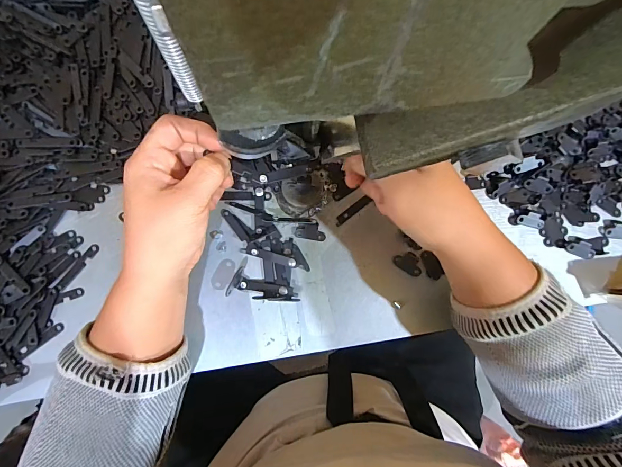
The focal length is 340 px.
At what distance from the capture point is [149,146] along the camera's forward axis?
9.34 inches

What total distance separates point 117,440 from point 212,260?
0.493ft

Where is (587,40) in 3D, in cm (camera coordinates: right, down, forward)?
(8.9, -6.2, 11.0)

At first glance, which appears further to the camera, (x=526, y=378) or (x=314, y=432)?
(x=314, y=432)

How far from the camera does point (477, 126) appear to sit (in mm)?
138

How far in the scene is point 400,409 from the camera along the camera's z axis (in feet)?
1.366

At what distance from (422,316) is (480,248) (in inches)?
4.59

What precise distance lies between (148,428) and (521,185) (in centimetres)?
39.6

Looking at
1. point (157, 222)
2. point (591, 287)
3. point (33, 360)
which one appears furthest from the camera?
point (591, 287)

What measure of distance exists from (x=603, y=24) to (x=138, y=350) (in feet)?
0.971

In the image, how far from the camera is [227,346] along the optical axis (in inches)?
12.25

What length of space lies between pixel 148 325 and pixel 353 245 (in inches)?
7.36

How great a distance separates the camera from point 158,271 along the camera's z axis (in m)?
0.238

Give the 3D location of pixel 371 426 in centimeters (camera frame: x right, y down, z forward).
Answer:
(6.4, 20.5, 36.4)

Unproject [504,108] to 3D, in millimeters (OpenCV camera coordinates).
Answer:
(73, -47, 129)

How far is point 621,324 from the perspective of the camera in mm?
1378

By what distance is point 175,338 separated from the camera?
0.897ft

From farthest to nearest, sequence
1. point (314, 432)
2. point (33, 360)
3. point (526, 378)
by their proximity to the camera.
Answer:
point (314, 432) → point (33, 360) → point (526, 378)

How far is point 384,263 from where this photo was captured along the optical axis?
33.1cm

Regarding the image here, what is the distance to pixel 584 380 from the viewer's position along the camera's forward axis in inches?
9.21

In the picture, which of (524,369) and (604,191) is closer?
(524,369)

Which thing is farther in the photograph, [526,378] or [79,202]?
[79,202]

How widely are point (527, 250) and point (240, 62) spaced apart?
0.361m
